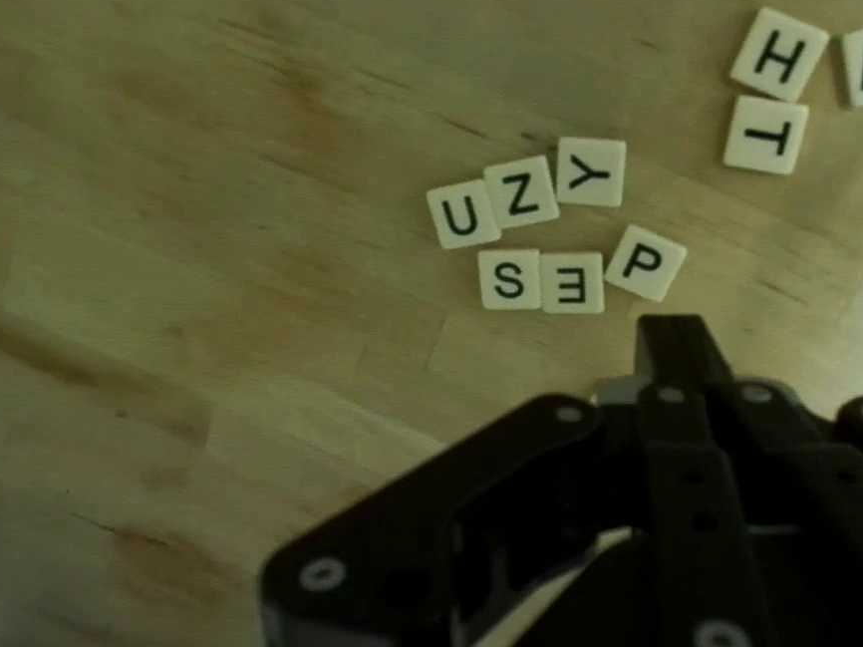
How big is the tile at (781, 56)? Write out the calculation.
Actual size ≈ 1.9 cm
Edge pixels: (746, 39), (812, 71)
Size in the image = √((812 - 746)² + (71 - 39)²) = 73 px
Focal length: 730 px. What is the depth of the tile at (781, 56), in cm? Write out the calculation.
Distance from the camera = focal length · actual size / size in the image = 730 · 1.9 / 73 = 19.0 cm
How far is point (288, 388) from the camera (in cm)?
25.3
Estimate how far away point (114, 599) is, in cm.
30.5
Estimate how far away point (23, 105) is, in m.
0.23
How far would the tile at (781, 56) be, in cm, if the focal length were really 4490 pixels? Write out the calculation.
Distance from the camera = focal length · actual size / size in the image = 4490 · 1.9 / 73 = 116.9 cm
